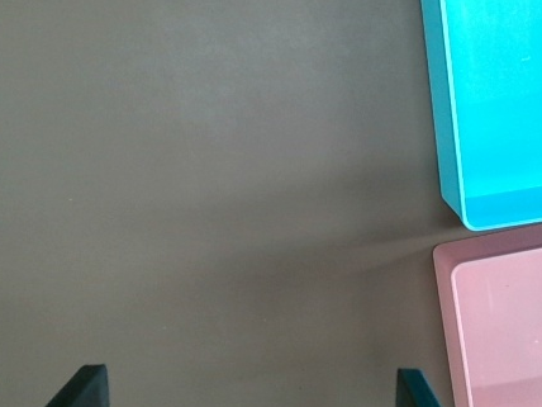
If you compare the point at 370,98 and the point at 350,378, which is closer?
the point at 370,98

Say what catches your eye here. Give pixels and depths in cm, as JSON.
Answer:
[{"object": "blue bin", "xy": [443, 88], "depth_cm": 48.4}, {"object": "pink bin", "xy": [451, 326], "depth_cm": 54.9}]

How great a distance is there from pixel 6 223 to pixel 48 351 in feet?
0.57

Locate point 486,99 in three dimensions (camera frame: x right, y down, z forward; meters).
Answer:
(0.249, -0.120, 0.554)

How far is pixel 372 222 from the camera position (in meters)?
0.59

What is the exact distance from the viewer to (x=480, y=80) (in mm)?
551

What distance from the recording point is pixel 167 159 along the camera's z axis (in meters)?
0.58

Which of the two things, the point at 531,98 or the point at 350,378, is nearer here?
the point at 531,98

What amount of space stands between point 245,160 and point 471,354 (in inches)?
14.87

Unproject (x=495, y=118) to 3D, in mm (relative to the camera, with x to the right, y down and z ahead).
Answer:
(261, -99, 558)

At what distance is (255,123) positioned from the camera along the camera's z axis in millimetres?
572

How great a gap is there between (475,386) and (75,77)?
0.62 meters

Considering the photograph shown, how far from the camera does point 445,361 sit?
2.032 feet

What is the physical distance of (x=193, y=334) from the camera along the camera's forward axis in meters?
0.63

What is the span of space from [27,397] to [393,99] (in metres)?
0.60

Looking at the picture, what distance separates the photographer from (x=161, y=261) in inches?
23.98

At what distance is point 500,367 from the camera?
61.7cm
